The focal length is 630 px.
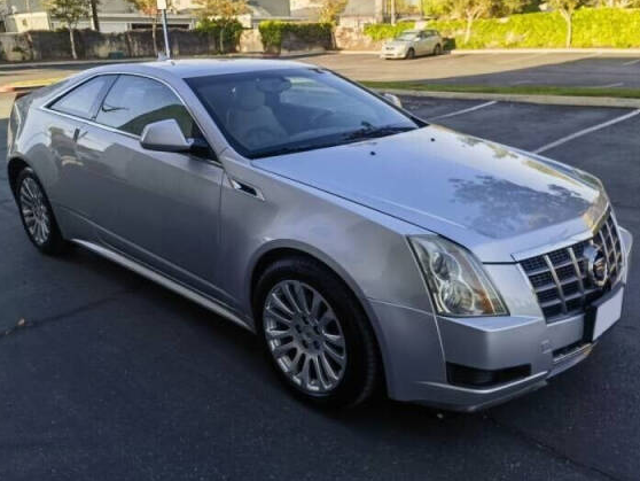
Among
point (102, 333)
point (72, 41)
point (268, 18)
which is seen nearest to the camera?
point (102, 333)

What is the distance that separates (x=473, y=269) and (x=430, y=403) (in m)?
0.60

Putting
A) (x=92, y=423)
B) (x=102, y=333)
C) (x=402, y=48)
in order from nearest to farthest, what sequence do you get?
(x=92, y=423)
(x=102, y=333)
(x=402, y=48)

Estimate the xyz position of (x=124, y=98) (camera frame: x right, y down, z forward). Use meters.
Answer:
(-1.29, -0.93, 4.11)

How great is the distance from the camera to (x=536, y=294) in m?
2.50

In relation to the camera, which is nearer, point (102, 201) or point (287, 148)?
point (287, 148)

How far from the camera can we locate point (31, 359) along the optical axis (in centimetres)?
353

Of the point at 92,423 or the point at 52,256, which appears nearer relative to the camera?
the point at 92,423

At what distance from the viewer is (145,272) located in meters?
3.98

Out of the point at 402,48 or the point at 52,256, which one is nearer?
the point at 52,256

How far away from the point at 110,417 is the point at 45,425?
30 cm

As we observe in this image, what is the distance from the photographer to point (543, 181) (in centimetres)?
314

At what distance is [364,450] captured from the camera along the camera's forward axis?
8.95 feet

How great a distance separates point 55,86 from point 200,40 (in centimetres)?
4201

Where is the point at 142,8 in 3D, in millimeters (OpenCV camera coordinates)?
(-14286, -18679, 50406)

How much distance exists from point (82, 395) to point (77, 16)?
40.7m

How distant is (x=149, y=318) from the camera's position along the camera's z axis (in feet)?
13.1

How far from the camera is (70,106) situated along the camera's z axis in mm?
4563

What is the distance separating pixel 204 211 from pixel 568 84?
1544cm

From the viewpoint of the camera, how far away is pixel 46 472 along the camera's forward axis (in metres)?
2.62

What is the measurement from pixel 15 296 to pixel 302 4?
76.8 m

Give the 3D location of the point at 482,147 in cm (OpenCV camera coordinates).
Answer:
(95, -54, 370)

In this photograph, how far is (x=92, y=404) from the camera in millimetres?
3088
